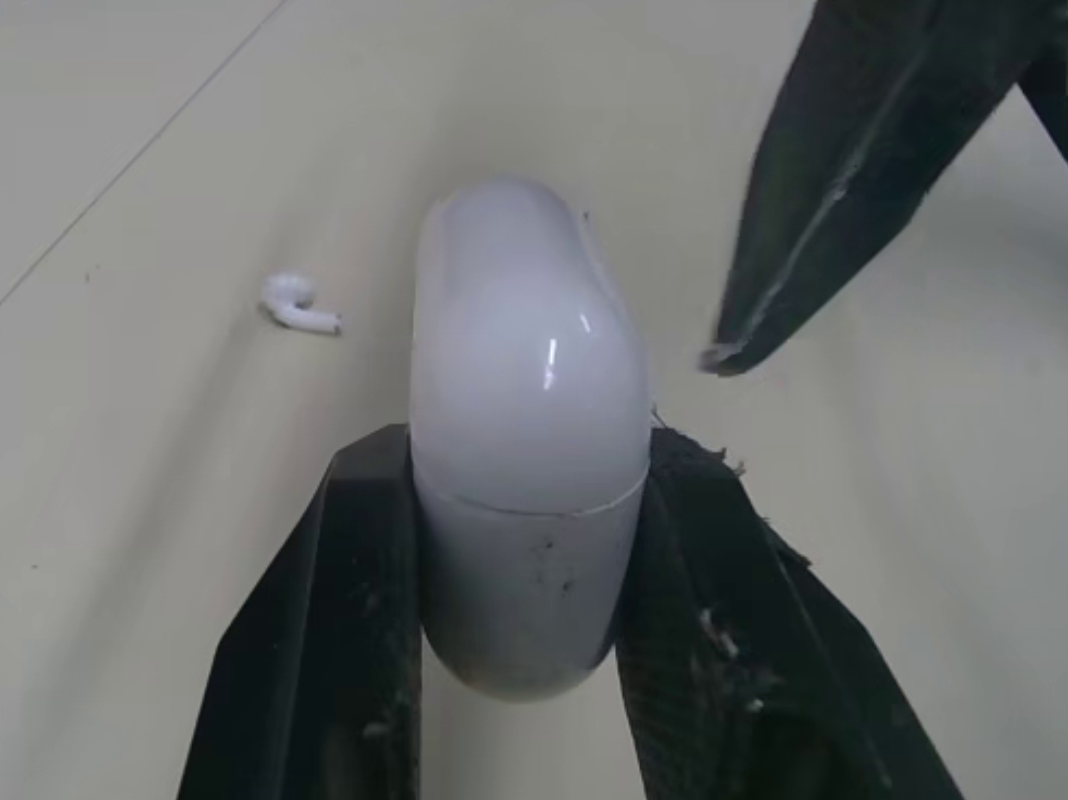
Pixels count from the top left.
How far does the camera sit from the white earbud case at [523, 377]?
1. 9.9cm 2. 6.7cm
2
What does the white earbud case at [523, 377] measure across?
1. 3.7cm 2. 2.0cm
2
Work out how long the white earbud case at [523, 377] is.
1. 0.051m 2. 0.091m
1
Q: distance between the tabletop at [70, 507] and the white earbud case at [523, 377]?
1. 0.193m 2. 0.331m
1
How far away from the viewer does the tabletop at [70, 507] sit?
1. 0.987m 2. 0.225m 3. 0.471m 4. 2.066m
2
